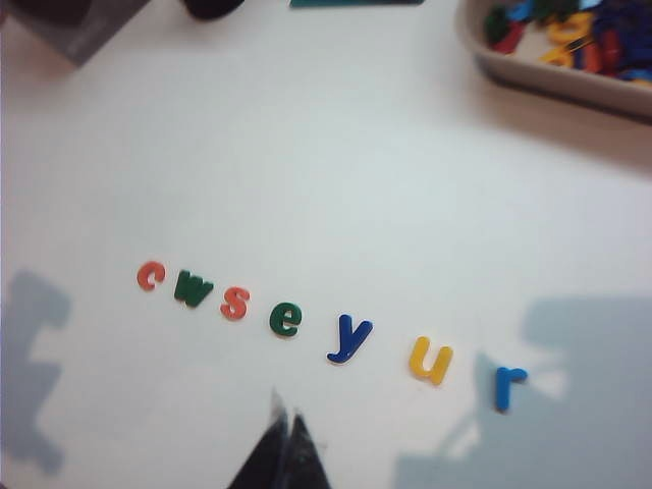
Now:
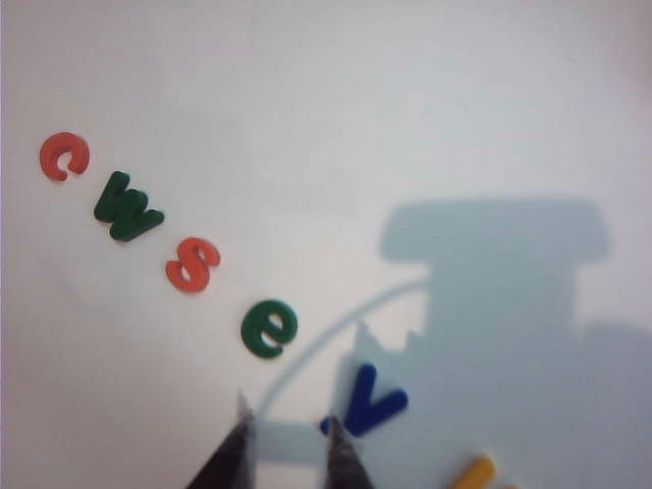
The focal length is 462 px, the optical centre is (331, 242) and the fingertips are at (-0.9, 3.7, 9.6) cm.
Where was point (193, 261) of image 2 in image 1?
[234, 301]
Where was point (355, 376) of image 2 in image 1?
[339, 325]
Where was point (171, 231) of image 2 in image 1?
[219, 291]
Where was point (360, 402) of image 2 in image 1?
[345, 337]
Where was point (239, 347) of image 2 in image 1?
[271, 337]
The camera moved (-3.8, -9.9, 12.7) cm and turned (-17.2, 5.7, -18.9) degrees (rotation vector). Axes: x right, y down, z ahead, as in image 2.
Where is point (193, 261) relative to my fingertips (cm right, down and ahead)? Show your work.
In image 1: (234, 301)
Lens distortion: small
Without the rotation = (234, 301) rotated by (17.2, -5.7, 18.9) degrees = (192, 119)
Shift in y = 119 − 261 = -142 px
Pixels from centre = 119 − 242 = -123 px
Depth = (focal length × move down − pixels from centre × move ahead) ÷ shift = (462 × (-9.9) − (-123) × 12.7) ÷ (-142) = (-4573.8 − (-1562.1)) ÷ (-142) = -3011.7 ÷ (-142) = 21.2 cm
Right of the camera = (x − centre x) × depth ÷ focal length = (193 − 331) × 21.2 ÷ 462 = -6.3 cm
Down from the camera = (y − centre y) × depth ÷ focal length = (261 − 242) × 21.2 ÷ 462 = 0.9 cm
Offset = (right, down, depth) − fingertips = (-6.3, 0.9, 21.2) − (-0.9, 3.7, 9.6) = (-5.4, -2.8, 11.6) cm
Between the fingers? no
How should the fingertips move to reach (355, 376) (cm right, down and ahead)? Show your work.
In image 1: (339, 325)
Lens distortion: small
Without the rotation = (339, 325) rotated by (17.2, -5.7, 18.9) degrees = (289, 178)
Shift in y = 178 − 376 = -198 px
Pixels from centre = 178 − 242 = -64 px
Depth = (focal length × move down − pixels from centre × move ahead) ÷ shift = (462 × (-9.9) − (-64) × 12.7) ÷ (-198) = (-4573.8 − (-812.8)) ÷ (-198) = -3761 ÷ (-198) = 19.0 cm
Right of the camera = (x − centre x) × depth ÷ focal length = (355 − 331) × 19.0 ÷ 462 = 1.0 cm
Down from the camera = (y − centre y) × depth ÷ focal length = (376 − 242) × 19.0 ÷ 462 = 5.5 cm
Offset = (right, down, depth) − fingertips = (1.0, 5.5, 19.0) − (-0.9, 3.7, 9.6) = (1.9, 1.8, 9.4) cm
Between the fingers? no
